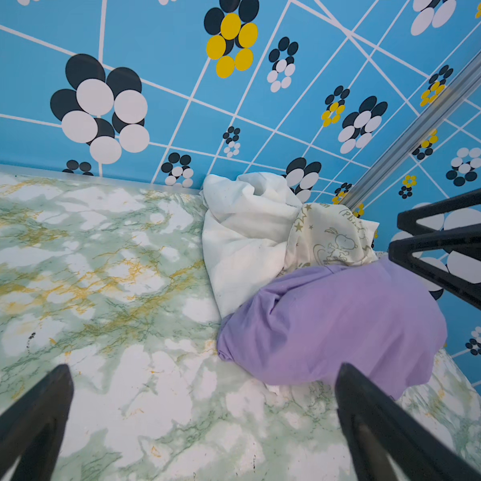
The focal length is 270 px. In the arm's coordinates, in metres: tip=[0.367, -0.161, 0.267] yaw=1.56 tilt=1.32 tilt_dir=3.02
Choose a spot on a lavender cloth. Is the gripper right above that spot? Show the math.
Lavender cloth: pixel (328, 316)
Spot straight below the gripper: (95, 480)
Gap right in the picture ≈ 0.236 m
Gap up in the picture ≈ 0.144 m
Picture right, in the arm's axes = (cos(yaw), sin(yaw)) = (cos(1.56), sin(1.56)) = (0.011, 1.000)
Picture up, in the arm's axes = (-sin(yaw), cos(yaw)) = (-1.000, 0.011)
Move = gap right × picture right + gap up × picture up = 0.236 × (0.011, 1.000) + 0.144 × (-1.000, 0.011) = (-0.141, 0.238) m
Target = tip + move = (0.367, -0.161) + (-0.141, 0.238) = (0.226, 0.077) m
Distance to move = √((-0.141)² + 0.238²) = 0.277 m
Lined up (within 0.02 m)? 0.277 ≥ 0.02, so no
